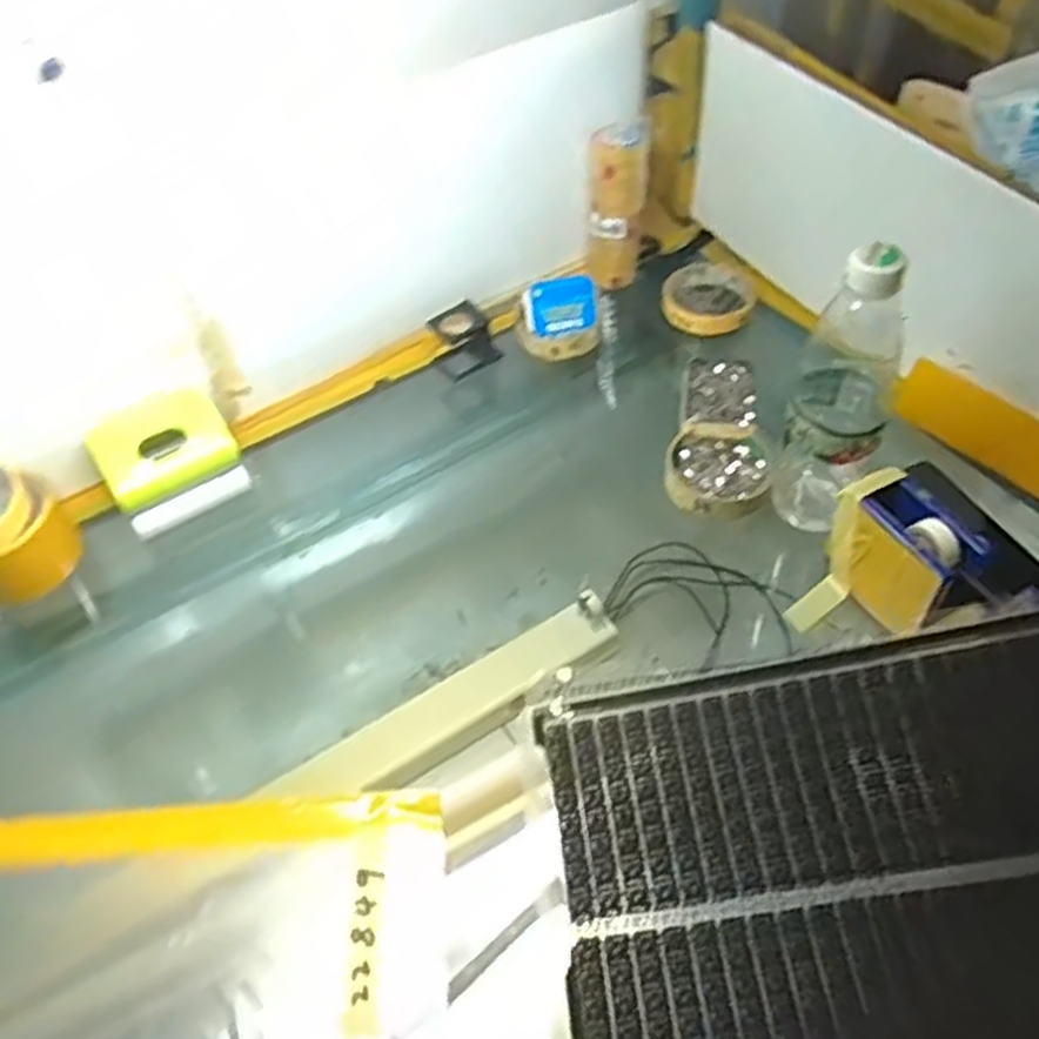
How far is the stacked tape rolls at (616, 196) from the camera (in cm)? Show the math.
Edges: (618, 124), (614, 291)
True size: about 15.9 cm
Apparent size = sqrt((618 - 614)^2 + (291 - 124)^2) = 167 px
Focal length: about 900 px
Depth = focal length * true size / apparent size = 900 * 15.9 / 167 = 85.7 cm
